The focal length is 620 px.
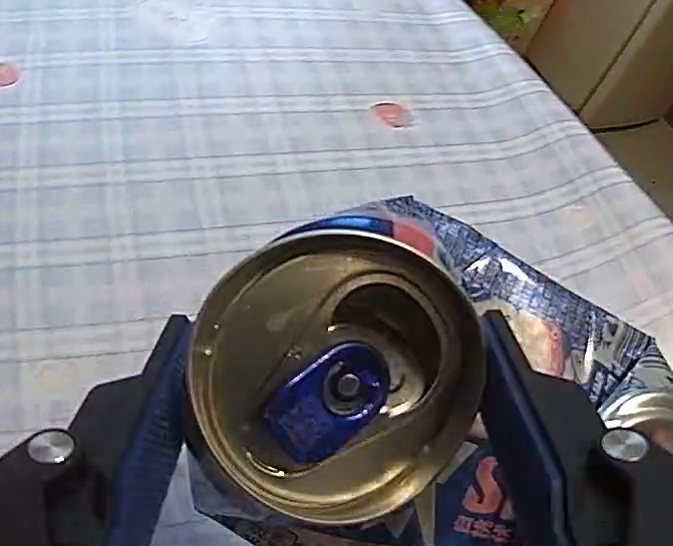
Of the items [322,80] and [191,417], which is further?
[322,80]

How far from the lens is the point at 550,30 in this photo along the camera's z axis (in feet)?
5.516

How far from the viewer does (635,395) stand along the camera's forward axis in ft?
0.483

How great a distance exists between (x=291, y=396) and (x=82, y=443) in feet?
0.112

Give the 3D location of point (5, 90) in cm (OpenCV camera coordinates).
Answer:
(-21.1, -10.9, 33.8)

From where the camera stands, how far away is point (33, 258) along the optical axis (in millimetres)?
291

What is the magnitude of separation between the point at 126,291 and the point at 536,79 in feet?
1.166

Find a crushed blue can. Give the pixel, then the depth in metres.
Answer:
(337, 387), 0.101 metres

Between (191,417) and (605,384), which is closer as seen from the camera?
(191,417)

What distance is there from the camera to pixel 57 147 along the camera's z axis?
1.081ft

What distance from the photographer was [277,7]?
0.451m

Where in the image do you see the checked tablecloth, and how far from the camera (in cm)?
[36,156], 32.2 cm

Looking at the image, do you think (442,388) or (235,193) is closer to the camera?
(442,388)

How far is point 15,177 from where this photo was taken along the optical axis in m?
0.311

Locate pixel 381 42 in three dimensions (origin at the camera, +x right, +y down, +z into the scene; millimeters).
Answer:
(36, -181, 462)

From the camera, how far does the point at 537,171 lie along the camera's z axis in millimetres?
418

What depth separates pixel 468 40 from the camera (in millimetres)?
484

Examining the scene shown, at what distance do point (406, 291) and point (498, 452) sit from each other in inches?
1.26

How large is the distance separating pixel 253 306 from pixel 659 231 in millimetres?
365
